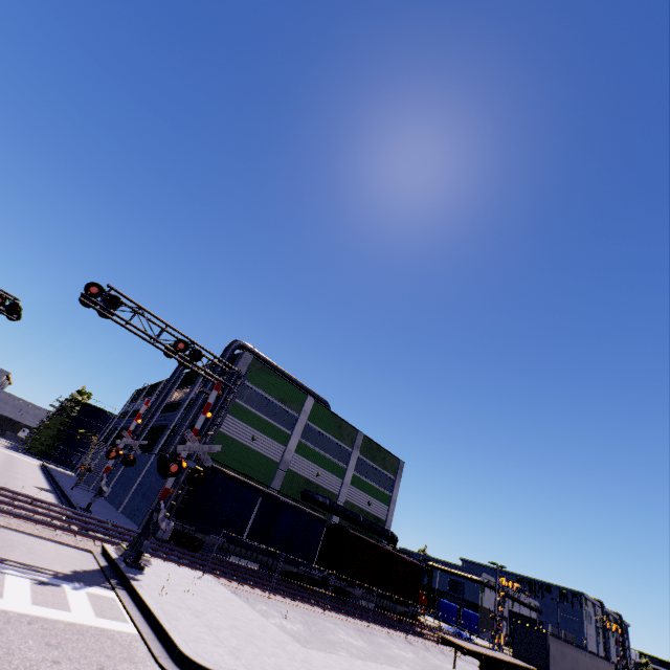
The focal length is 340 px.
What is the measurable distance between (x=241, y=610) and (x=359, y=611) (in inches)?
664

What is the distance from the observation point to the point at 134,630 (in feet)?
26.5

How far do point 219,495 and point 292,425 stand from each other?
37.6ft

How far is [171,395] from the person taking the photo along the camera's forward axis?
40156mm

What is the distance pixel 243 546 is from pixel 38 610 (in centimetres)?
1641

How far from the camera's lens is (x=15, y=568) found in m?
8.84

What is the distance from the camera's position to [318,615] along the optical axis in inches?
750

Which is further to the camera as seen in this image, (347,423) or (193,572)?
(347,423)

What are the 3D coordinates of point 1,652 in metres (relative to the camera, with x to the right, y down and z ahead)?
(-5.36, 5.11, 5.38)

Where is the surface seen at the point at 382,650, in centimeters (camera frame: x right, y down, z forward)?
(261, 1731, 1838)

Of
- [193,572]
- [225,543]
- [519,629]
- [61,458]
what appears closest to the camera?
[193,572]

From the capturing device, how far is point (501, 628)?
1861 inches

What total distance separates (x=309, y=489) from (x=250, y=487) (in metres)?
10.6

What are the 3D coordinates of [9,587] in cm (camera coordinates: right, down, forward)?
(-745, 580, 768)

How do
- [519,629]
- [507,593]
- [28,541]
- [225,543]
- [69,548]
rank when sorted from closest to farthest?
[28,541] < [69,548] < [225,543] < [519,629] < [507,593]

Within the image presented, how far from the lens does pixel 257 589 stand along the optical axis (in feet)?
59.2

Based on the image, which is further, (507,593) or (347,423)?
(507,593)

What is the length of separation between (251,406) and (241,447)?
11.6 ft

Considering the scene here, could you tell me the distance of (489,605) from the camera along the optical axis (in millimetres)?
71938

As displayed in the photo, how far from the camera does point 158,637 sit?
8.05 meters

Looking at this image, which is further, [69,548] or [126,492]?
[126,492]

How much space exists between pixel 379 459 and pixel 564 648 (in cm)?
2098

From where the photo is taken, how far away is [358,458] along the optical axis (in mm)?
37188
